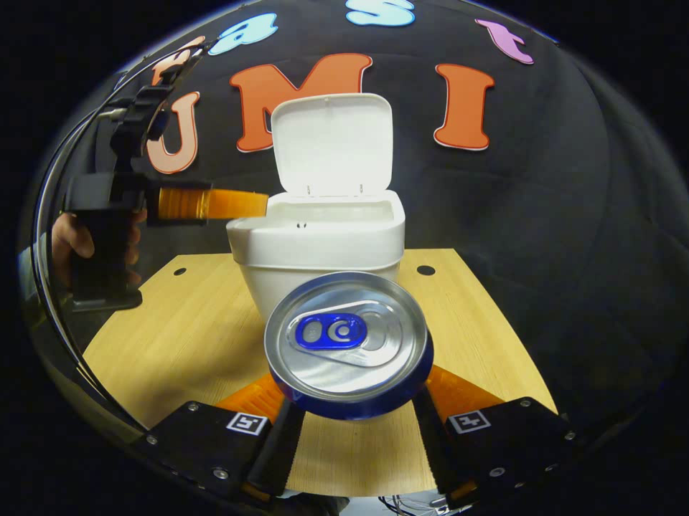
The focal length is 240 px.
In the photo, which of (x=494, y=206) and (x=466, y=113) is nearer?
(x=466, y=113)

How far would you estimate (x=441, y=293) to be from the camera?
0.42 meters

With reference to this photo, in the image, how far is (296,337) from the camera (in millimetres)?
96

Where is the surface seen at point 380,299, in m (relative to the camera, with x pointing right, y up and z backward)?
(0.017, -0.021, -0.103)

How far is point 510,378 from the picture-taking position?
22.3 centimetres

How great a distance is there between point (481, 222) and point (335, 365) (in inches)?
20.83

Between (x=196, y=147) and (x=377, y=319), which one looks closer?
(x=377, y=319)

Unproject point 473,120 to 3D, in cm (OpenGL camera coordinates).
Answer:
(24.3, 30.7, -31.3)

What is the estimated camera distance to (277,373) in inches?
3.40

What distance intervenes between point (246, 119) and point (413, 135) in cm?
33.0

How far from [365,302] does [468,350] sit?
29.5cm

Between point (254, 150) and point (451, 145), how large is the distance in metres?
0.39

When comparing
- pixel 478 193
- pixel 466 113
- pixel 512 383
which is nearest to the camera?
pixel 512 383

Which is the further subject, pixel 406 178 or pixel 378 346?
pixel 406 178

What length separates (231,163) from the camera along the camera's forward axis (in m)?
0.42

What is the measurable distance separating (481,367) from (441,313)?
138 millimetres

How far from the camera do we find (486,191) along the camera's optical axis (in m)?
0.42

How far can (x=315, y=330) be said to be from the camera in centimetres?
9.7

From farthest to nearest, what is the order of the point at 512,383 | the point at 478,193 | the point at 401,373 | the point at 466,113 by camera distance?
1. the point at 478,193
2. the point at 466,113
3. the point at 512,383
4. the point at 401,373

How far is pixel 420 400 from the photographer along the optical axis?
0.302 feet

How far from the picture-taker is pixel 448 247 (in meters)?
0.54

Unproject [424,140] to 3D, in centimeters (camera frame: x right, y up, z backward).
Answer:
(14.8, 25.5, -36.2)

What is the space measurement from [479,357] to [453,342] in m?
0.05
